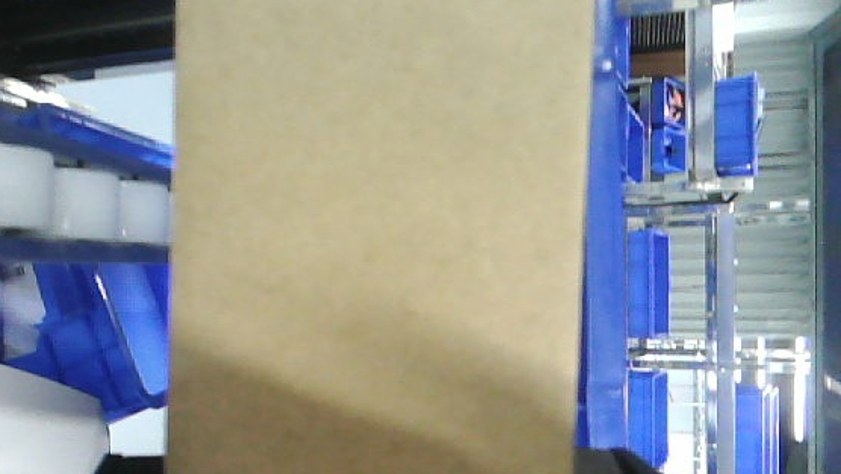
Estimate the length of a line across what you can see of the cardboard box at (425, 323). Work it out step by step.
Actual size ≈ 4.9 cm
Endpoints: (173, 317), (578, 327)
Apparent size = √((578 - 173)² + (327 - 317)²) = 405 px
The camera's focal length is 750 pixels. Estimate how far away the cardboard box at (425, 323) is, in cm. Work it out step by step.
Depth = focal length × actual size / apparent size = 750 × 4.9 / 405 = 9.1 cm
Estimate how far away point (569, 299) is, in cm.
8.9
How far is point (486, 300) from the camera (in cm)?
8.8
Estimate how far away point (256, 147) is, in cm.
8.9
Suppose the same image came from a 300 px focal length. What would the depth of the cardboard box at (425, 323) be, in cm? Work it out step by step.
Depth = focal length × actual size / apparent size = 300 × 4.9 / 405 = 3.6 cm
